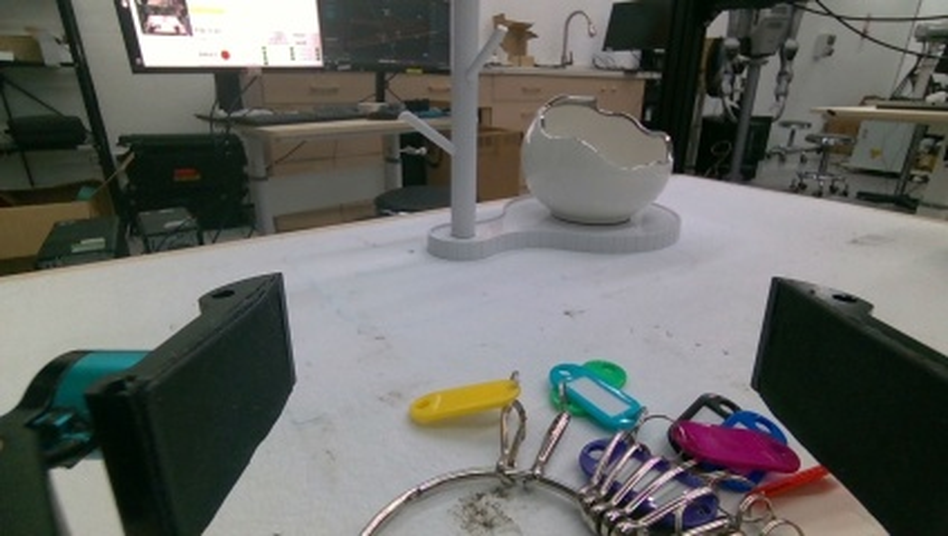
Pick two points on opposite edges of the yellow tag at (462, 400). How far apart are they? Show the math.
Actual span ~ 4.7 cm
Edge pixels: (409, 412), (519, 389)
Span in pixels = sqrt((519 - 409)**2 + (412 - 389)**2) = 112 px
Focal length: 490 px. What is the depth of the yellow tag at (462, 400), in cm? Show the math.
Distance from the camera = focal length * actual span / span in pixels = 490 * 4.7 / 112 = 20.6 cm
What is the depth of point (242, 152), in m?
2.203
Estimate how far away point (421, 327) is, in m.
0.284
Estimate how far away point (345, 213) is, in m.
2.112
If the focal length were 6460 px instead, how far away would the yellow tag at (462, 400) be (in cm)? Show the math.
Distance from the camera = focal length * actual span / span in pixels = 6460 * 4.7 / 112 = 271.1 cm
